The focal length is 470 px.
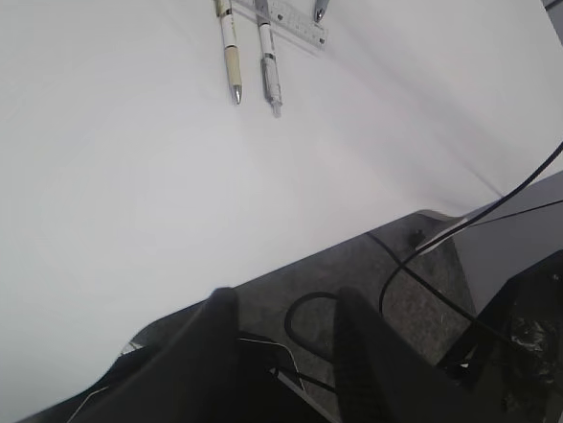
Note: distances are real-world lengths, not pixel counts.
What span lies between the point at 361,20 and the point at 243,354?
0.675m

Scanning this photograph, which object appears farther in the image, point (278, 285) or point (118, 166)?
point (278, 285)

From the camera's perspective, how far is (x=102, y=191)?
0.350 m

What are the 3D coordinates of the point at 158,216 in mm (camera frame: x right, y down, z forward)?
(-95, 4, 366)

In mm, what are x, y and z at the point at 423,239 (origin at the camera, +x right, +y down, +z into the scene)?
(439, 85, 1465)

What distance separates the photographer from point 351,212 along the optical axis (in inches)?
18.12

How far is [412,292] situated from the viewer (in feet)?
4.591

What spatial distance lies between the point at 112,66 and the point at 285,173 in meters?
0.171

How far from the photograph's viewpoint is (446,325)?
143.0 cm

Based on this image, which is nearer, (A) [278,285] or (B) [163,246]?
(B) [163,246]

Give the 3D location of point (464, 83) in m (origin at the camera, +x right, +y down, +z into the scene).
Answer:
(0.234, -0.163, 0.602)

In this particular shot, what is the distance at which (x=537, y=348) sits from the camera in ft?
1.695

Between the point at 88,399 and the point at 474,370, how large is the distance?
0.621 metres

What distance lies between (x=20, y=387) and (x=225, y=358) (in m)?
0.264

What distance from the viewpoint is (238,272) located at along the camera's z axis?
38.6cm

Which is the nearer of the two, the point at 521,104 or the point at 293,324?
the point at 521,104

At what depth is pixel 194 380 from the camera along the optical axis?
7.8 centimetres

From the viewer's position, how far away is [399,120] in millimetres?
527

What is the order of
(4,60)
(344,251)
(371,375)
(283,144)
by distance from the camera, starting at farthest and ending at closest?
(344,251) > (283,144) > (4,60) > (371,375)

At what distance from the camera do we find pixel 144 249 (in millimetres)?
354

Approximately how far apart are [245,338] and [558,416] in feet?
2.045

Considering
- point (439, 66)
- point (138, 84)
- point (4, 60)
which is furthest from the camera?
point (439, 66)

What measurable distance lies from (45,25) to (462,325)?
1.413m
